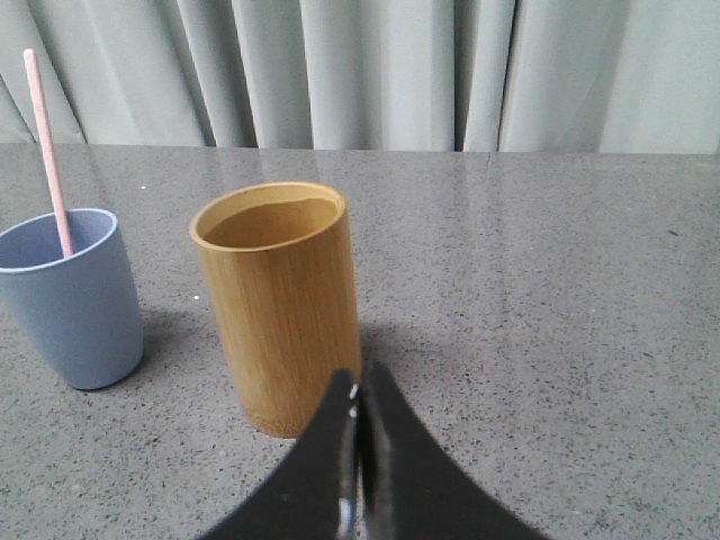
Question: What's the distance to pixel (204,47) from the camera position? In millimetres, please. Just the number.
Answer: 713

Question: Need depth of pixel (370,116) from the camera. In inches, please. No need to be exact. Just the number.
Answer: 29

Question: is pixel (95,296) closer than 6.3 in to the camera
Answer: no

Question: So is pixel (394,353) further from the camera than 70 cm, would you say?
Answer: no

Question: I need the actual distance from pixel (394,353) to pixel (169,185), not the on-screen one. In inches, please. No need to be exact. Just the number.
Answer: 16

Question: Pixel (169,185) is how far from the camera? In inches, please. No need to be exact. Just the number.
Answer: 26

